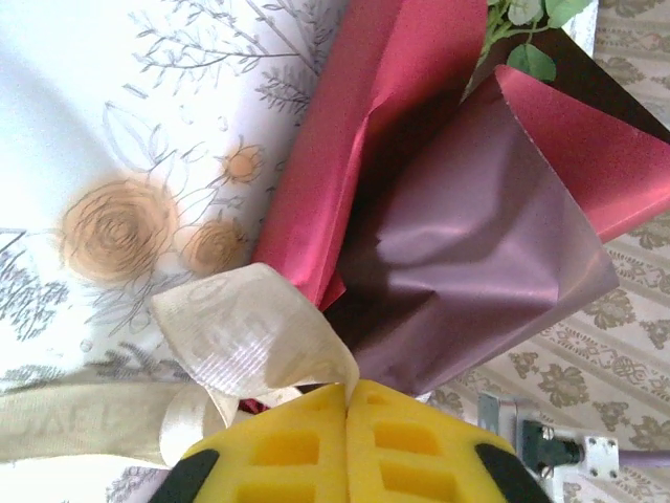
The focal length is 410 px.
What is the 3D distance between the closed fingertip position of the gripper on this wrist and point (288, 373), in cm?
1.5

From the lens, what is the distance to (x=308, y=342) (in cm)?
9.5

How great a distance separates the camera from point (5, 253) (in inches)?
4.71

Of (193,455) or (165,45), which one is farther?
(165,45)

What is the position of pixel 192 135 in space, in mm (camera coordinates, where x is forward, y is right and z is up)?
(149, -54, 43)

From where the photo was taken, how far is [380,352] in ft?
0.569

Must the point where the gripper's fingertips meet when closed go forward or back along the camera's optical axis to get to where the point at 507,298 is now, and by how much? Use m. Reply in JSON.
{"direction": "forward", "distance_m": 0.053}

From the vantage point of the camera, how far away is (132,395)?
0.549 ft

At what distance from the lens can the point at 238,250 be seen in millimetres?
192

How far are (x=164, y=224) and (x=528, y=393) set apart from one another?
0.668m

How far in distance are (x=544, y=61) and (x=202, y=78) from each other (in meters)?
0.240

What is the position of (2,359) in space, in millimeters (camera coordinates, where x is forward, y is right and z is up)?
(132, -110, -35)

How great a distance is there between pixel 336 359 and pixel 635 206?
0.136 m

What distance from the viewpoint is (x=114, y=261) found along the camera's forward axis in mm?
147

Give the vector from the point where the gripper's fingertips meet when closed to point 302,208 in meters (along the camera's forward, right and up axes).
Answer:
(0.059, -0.015, 0.051)

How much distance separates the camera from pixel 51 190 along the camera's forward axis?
0.121 metres

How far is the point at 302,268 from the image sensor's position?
15.6cm

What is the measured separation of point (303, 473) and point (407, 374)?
0.118 m

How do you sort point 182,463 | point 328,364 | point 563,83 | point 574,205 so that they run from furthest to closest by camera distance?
1. point 563,83
2. point 574,205
3. point 328,364
4. point 182,463

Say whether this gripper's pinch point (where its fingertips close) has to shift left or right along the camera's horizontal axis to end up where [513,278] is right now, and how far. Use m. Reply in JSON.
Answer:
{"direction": "right", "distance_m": 0.060}

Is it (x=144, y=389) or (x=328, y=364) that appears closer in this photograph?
(x=328, y=364)

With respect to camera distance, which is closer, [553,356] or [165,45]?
[165,45]

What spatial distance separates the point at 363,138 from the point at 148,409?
138 millimetres

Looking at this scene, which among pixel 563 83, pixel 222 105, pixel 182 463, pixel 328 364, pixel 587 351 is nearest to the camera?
pixel 182 463

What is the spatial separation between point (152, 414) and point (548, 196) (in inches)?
6.72

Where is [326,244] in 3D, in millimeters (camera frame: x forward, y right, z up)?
(151, -5, 3)

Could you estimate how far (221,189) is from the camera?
169 mm
